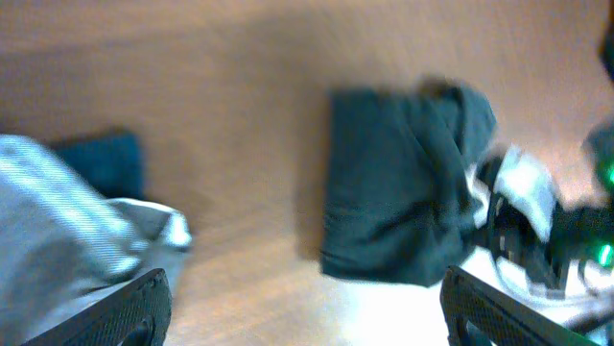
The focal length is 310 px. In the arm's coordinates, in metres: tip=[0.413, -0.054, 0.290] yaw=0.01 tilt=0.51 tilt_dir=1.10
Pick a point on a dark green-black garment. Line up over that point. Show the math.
Dark green-black garment: at (410, 138)
Spot straight below the gripper: (246, 197)
Error right in the image ≈ 0.211 m
Error up in the image ≈ 0.078 m
Image right, in the arm's axes = (cos(yaw), sin(yaw)) = (cos(0.01), sin(0.01)) = (1.000, 0.010)
Image up, in the arm's axes = (-sin(yaw), cos(yaw)) = (-0.010, 1.000)
Move = error right × image right + error up × image up = 0.211 × (1.000, 0.010) + 0.078 × (-0.010, 1.000) = (0.210, 0.080) m
Target = tip + move = (0.413, -0.054) + (0.210, 0.080) = (0.623, 0.026) m
Distance to move = √(0.210² + 0.080²) = 0.225 m
Lined up before the move (within 0.02 m)? 0.225 ≥ 0.02, so no
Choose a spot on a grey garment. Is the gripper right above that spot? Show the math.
Grey garment: at (83, 241)
Spot straight below the gripper: (246, 197)
Error right in the image ≈ -0.149 m
Error up in the image ≈ -0.032 m
Image right, in the arm's axes = (cos(yaw), sin(yaw)) = (cos(0.01), sin(0.01)) = (1.000, 0.010)
Image up, in the arm's axes = (-sin(yaw), cos(yaw)) = (-0.010, 1.000)
Move = error right × image right + error up × image up = -0.149 × (1.000, 0.010) + (-0.032) × (-0.010, 1.000) = (-0.149, -0.033) m
Target = tip + move = (0.413, -0.054) + (-0.149, -0.033) = (0.264, -0.087) m
Distance to move = √((-0.149)² + (-0.033)²) = 0.153 m
Lined up (within 0.02 m)? 0.153 ≥ 0.02, so no
